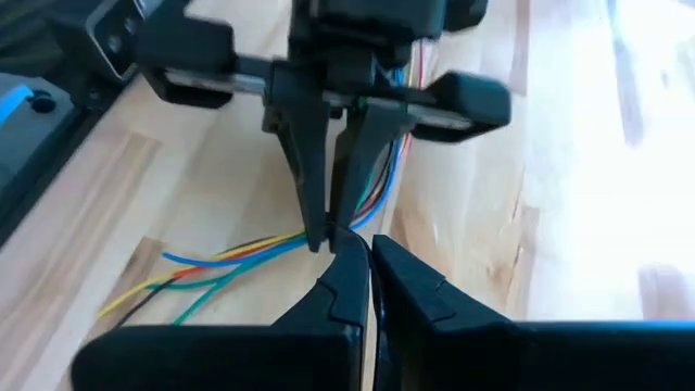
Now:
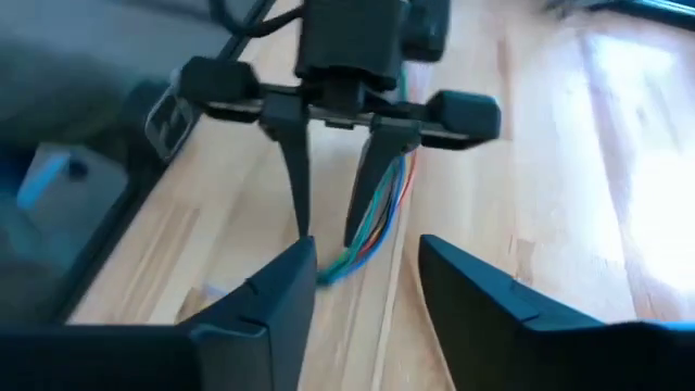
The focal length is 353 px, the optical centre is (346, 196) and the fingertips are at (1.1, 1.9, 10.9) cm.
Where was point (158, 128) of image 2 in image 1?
[105, 37]
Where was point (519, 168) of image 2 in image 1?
[530, 127]
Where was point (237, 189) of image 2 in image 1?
[207, 123]
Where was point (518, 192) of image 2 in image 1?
[527, 154]
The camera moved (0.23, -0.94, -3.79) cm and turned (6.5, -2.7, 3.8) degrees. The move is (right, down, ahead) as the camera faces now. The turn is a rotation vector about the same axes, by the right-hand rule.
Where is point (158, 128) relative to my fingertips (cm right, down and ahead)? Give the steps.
Match in image 1: (105, 37)
Lens distortion: small
Without the rotation = (105, 37) rotated by (-6.5, 2.7, -3.8) degrees = (130, 101)
Disparity in x = 130 - 158 = -28 px
Pixels from centre = 130 - 346 = -216 px
Depth = (focal length * move right - pixels from centre * move ahead) / disparity = (353 * 0.23 - (-216) * (-3.79)) / (-28) = (81.19 - 818.64) / (-28) = -737.45 / (-28) = 26.3 cm
Right of the camera: about -14.2 cm
Down from the camera: about -5.1 cm
Offset = (right, down, depth) - fingertips = (-14.2, -5.1, 26.3) - (1.1, 1.9, 10.9) = (-15.3, -7.0, 15.4) cm
Between the fingers? no
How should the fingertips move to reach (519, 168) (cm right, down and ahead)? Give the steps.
Match in image 1: (530, 127)
Lens distortion: small
Without the rotation = (530, 127) rotated by (-6.5, 2.7, -3.8) degrees = (544, 154)
Disparity in x = 544 - 519 = 25 px
Pixels from centre = 544 - 346 = 198 px
Depth = (focal length * move right - pixels from centre * move ahead) / disparity = (353 * 0.23 - 198 * (-3.79)) / 25 = (81.19 - (-750.42)) / 25 = 831.61 / 25 = 33.3 cm
Right of the camera = (x - centre x) * depth / focal length = (519 - 346) * 33.3 / 353 = 16.3 cm
Down from the camera = (y - centre y) * depth / focal length = (168 - 196) * 33.3 / 353 = -2.6 cm
Offset = (right, down, depth) - fingertips = (16.3, -2.6, 33.3) - (1.1, 1.9, 10.9) = (15.2, -4.5, 22.4) cm
Between the fingers? no
